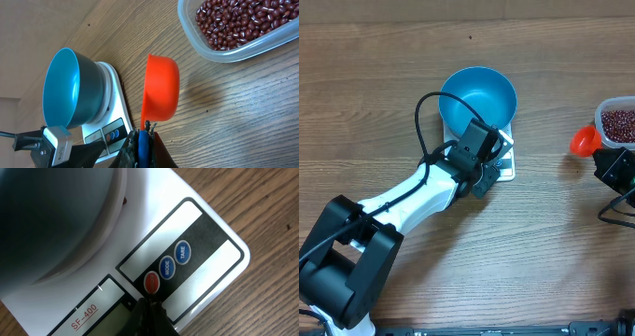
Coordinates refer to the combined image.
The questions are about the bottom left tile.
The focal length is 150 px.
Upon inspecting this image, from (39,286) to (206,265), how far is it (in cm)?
11.7

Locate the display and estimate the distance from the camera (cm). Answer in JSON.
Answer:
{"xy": [107, 312], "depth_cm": 10.4}

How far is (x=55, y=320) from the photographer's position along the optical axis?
0.349 feet

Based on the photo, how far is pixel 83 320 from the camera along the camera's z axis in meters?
0.105

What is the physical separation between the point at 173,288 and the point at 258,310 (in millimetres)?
68

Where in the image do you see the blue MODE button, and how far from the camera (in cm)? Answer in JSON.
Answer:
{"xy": [164, 266], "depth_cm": 10.2}

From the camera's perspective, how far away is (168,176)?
101 millimetres

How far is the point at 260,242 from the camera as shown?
11.3 cm

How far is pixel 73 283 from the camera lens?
0.105 meters

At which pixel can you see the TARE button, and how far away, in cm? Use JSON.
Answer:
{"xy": [182, 252], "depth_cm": 10.1}

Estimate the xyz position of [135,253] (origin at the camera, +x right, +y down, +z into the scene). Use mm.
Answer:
(-10, 1, 102)

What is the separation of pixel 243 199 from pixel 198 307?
8.9 cm

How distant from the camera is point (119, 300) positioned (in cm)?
10.4

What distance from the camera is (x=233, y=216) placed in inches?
4.58

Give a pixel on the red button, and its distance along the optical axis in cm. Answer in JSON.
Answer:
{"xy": [151, 282], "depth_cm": 10.2}

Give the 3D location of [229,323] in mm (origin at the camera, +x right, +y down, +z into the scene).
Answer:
(61, 54, 114)

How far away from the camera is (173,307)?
0.103 metres

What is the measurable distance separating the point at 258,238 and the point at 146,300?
0.313ft
